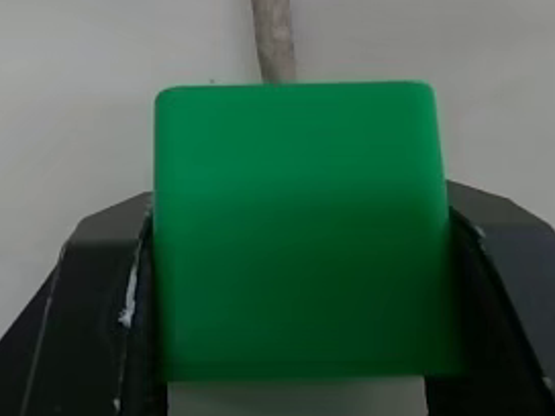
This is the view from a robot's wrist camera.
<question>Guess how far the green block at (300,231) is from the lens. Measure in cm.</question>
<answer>Approximately 7.6 centimetres</answer>
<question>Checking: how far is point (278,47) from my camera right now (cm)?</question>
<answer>Approximately 9.9 centimetres</answer>
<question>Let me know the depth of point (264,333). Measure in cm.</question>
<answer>Approximately 7.4 centimetres</answer>
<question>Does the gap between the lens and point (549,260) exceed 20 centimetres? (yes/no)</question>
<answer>No</answer>
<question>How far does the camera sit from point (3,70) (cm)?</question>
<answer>Approximately 9.7 centimetres</answer>
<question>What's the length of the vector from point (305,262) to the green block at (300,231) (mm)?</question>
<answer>Approximately 3 millimetres</answer>
